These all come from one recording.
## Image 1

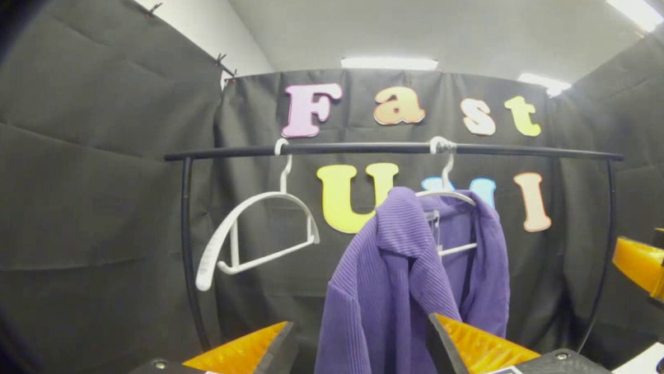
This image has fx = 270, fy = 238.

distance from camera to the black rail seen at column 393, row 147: 40 cm
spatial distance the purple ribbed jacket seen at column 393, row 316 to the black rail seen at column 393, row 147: 28 cm
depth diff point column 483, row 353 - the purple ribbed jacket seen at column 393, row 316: -18 cm
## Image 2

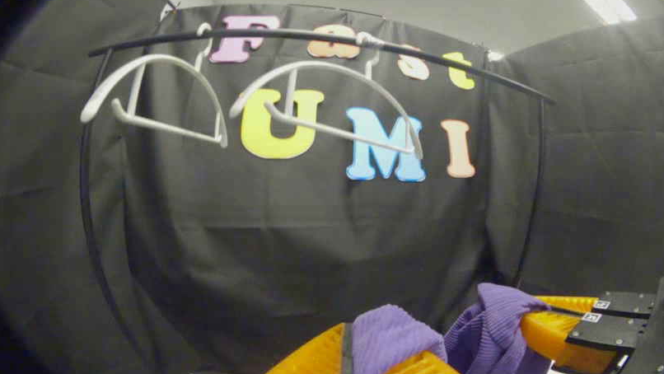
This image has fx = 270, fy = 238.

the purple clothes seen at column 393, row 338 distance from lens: 11 cm
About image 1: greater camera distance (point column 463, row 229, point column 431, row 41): Point column 431, row 41
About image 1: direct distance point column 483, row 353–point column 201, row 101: 143 cm
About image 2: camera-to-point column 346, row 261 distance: 85 cm
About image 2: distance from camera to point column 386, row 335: 11 cm
